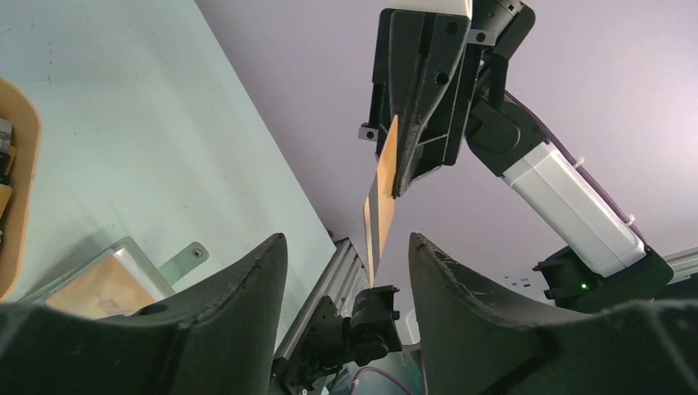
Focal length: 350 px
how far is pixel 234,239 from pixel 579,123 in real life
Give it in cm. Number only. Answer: 60.8
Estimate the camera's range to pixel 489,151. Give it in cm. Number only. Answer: 32.6
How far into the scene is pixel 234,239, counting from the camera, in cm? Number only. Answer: 49.1
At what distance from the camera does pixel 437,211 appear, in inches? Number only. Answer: 29.8
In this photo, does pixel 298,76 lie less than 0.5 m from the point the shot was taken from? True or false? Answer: false
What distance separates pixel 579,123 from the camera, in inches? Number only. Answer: 24.4
